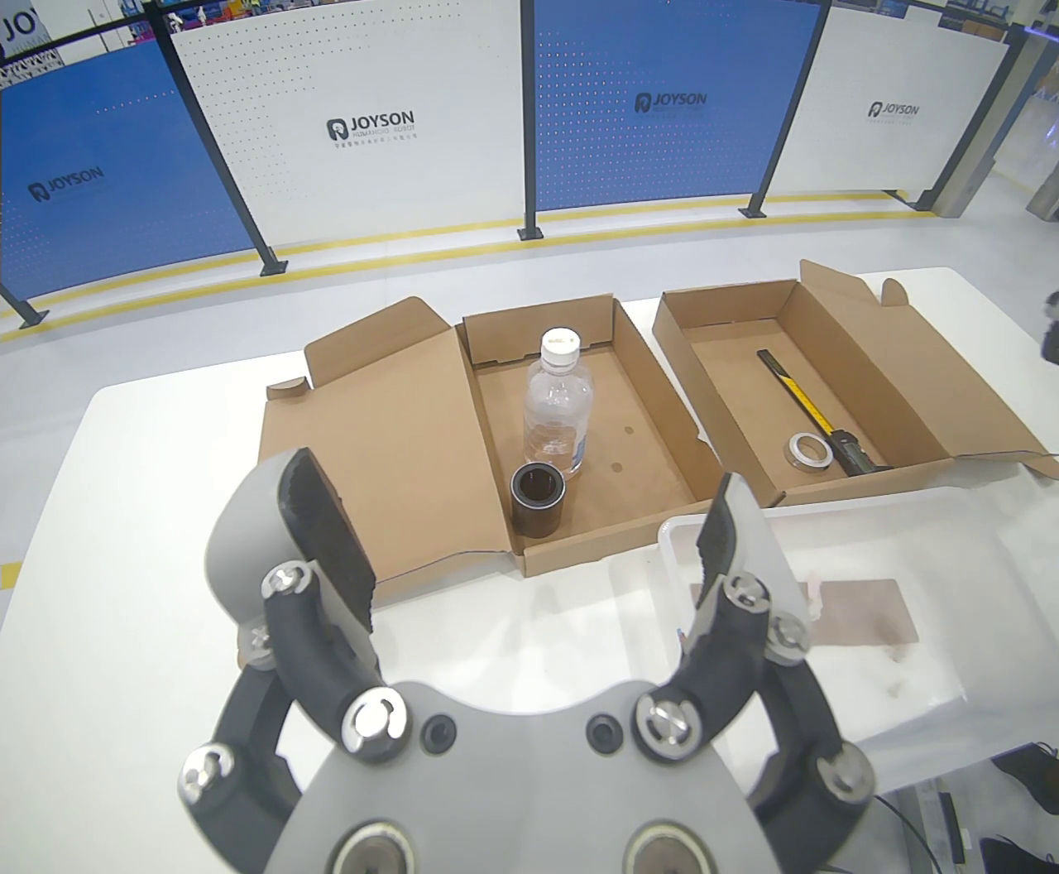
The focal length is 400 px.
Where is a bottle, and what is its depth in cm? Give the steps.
Position in the image: (560, 390)
Endpoints: (525, 398), (590, 406)
Apparent size = sqrt((590 - 525)**2 + (406 - 398)**2) = 65 px
Real size ~ 5.7 cm
Distance from the camera = focal length * real size / apparent size = 400 * 5.7 / 65 = 35.1 cm
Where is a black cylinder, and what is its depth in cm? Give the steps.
Position in the image: (539, 487)
Endpoints: (512, 500), (563, 500)
Apparent size = 563 - 512 = 51 px
Real size ~ 4.5 cm
Distance from the camera = focal length * real size / apparent size = 400 * 4.5 / 51 = 35.3 cm
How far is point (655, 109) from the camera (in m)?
1.954
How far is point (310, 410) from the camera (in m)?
0.497
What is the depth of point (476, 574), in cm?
39.3
